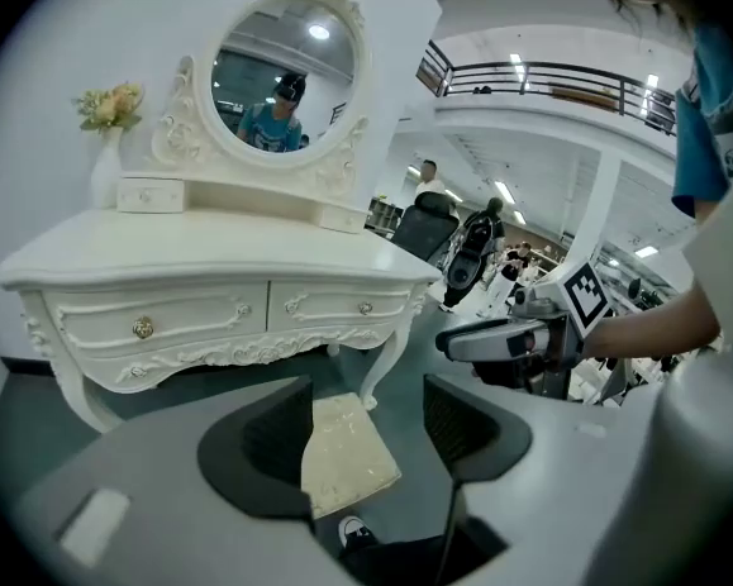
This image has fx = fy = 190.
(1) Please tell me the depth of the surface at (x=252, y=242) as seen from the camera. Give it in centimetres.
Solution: 31
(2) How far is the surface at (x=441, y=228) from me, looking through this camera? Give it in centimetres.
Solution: 124
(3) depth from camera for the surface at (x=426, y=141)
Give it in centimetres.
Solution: 295
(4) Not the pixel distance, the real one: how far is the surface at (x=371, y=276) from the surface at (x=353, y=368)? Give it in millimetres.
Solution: 882
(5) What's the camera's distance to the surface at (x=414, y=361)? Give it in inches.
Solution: 54
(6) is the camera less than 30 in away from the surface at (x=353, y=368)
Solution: no
